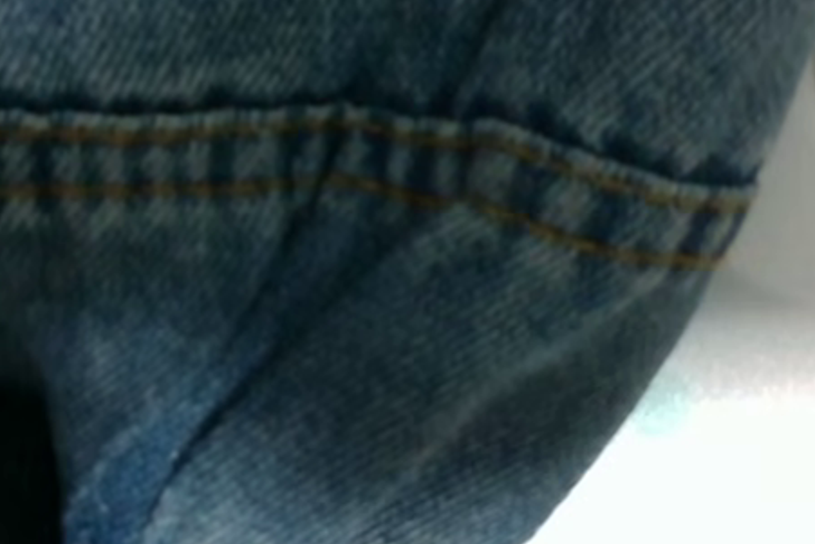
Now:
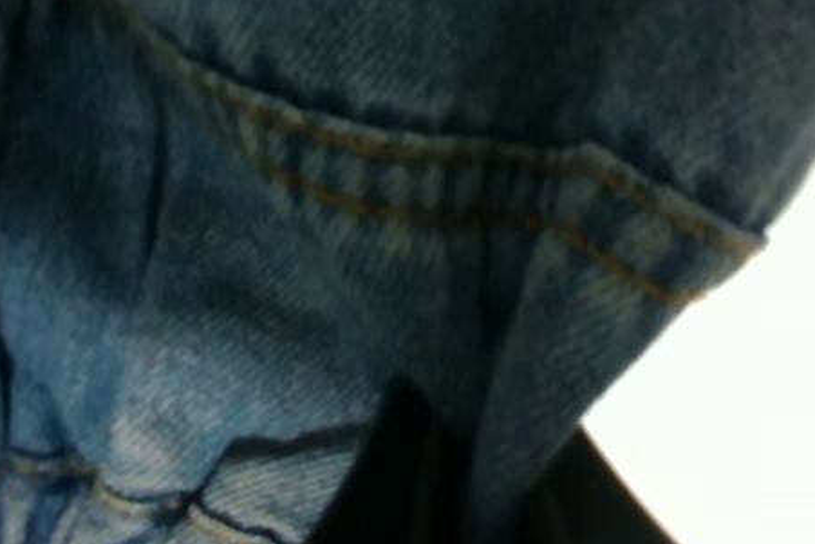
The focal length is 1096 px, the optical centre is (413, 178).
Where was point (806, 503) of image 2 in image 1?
out of view
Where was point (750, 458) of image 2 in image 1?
out of view
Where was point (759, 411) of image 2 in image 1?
out of view
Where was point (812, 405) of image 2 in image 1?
out of view
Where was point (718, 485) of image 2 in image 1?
out of view
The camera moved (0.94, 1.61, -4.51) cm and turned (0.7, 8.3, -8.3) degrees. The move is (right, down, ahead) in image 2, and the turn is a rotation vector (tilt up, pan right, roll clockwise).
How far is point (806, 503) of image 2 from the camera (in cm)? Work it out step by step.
In image 1: out of view, so can't triangulate
Depth ≈ 18.8 cm
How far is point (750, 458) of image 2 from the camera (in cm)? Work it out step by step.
In image 1: out of view, so can't triangulate
Depth ≈ 18.4 cm
